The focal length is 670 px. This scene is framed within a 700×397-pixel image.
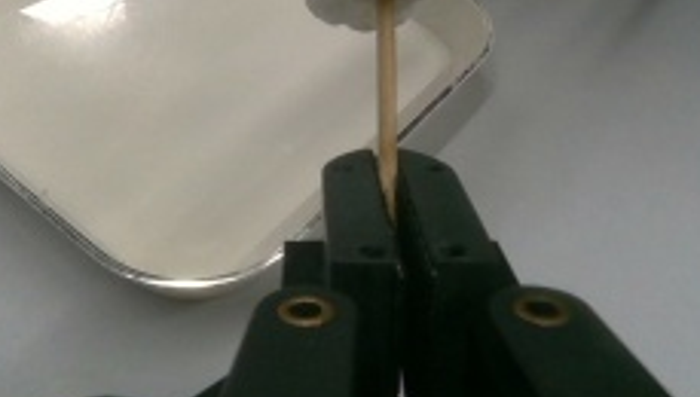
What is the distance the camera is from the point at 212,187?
0.18 meters

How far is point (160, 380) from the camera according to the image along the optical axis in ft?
0.47

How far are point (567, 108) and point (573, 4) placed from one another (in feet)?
0.20

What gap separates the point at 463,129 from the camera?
20.9cm

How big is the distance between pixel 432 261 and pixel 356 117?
0.13m

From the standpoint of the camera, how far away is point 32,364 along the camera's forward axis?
5.59 inches

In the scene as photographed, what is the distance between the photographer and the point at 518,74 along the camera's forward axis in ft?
0.75

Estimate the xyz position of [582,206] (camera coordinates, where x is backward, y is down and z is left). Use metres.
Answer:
(-0.197, 0.002, -0.067)

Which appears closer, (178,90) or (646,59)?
(178,90)

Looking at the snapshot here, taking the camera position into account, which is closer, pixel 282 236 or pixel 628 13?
pixel 282 236

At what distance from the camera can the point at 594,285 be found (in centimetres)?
18.0

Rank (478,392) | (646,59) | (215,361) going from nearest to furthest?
1. (478,392)
2. (215,361)
3. (646,59)

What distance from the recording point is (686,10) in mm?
271

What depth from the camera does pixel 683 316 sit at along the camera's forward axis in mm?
179

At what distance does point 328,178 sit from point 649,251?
4.95 inches

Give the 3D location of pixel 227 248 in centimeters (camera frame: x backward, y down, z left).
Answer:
(-16.6, 1.3, 3.1)

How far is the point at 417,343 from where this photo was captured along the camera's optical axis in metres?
0.08

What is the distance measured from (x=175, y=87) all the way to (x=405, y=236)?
0.13 meters

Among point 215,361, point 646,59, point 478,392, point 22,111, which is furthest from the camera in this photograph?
point 646,59

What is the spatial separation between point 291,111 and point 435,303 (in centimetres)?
13.0

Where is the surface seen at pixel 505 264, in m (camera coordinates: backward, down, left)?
(-0.079, 0.008, -0.018)

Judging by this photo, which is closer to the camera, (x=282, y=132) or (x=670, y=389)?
(x=670, y=389)
